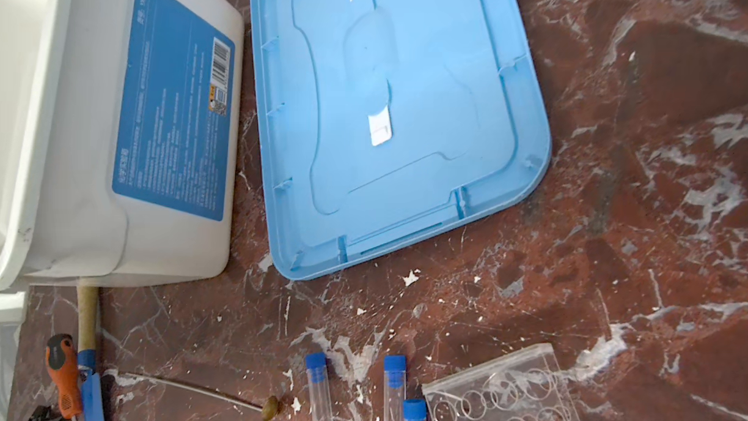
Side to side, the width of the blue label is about 0.098 m.
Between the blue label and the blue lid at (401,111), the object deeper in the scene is the blue label.
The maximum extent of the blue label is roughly 0.180 m.
